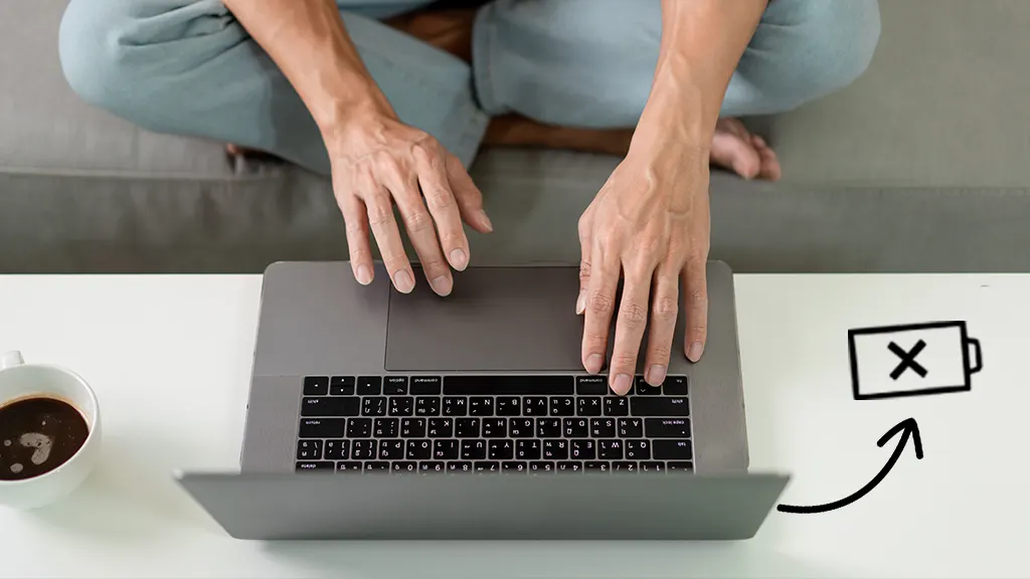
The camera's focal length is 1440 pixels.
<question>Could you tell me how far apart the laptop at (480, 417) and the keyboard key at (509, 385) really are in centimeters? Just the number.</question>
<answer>3.1</answer>
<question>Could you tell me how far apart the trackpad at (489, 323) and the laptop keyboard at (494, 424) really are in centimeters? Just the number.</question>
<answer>8.2</answer>
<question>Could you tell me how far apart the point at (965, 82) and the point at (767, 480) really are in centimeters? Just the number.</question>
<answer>60.6</answer>
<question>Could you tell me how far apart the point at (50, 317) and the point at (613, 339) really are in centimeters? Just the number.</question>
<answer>42.5</answer>
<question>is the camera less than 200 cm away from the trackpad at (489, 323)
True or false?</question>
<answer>true</answer>
